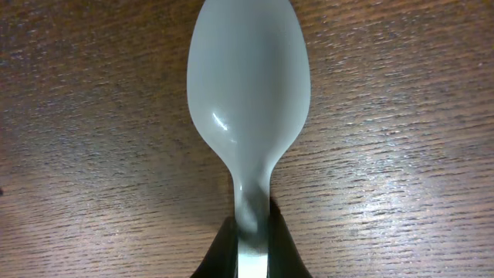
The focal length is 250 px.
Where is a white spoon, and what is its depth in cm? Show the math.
Position in the image: (249, 74)
Opposite edges: (191, 116), (306, 116)
Size in the image = 306 − 191 = 115 px
Real size ≈ 3.5 cm
Distance from the camera = focal length × real size / size in the image = 250 × 3.5 / 115 = 7.6 cm
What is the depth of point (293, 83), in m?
0.070
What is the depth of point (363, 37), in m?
0.068
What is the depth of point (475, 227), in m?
0.092
